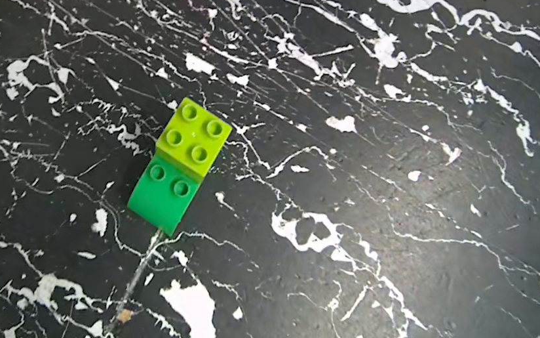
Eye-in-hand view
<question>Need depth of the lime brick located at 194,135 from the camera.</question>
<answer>Somewhere near 23.7 cm.</answer>
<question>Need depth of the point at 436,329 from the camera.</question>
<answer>Somewhere near 29.0 cm.</answer>
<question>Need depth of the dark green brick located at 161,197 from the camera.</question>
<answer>Somewhere near 24.6 cm.</answer>
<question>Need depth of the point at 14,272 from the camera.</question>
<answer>Somewhere near 23.6 cm.</answer>
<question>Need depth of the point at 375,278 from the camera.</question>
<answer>Somewhere near 28.6 cm.</answer>
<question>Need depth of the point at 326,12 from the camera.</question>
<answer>Somewhere near 31.1 cm.</answer>
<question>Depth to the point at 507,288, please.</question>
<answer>Its depth is about 30.5 cm.</answer>
